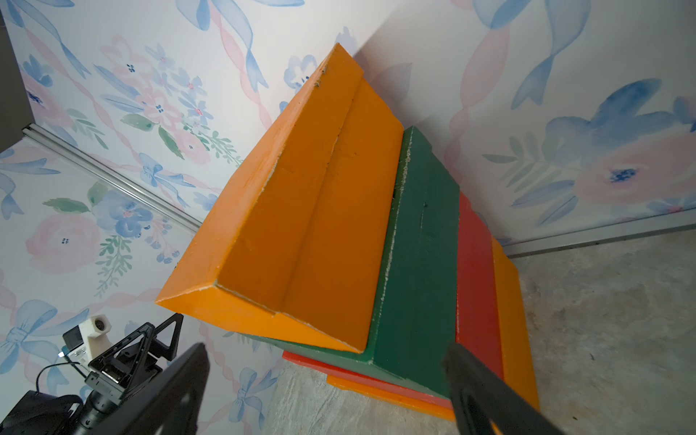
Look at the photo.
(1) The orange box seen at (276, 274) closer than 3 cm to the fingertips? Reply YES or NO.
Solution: NO
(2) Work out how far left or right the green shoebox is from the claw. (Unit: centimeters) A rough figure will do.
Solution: right by 7
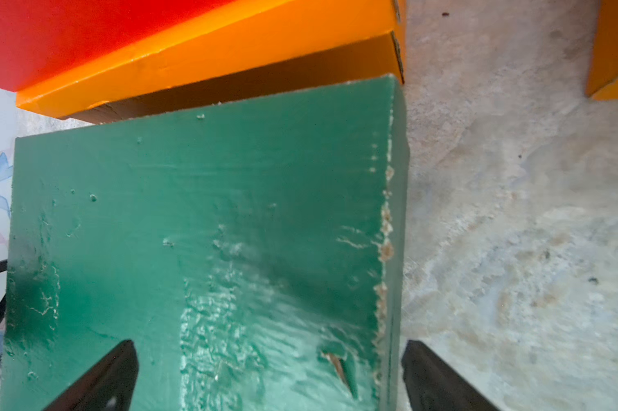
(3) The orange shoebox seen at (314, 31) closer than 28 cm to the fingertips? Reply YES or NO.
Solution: YES
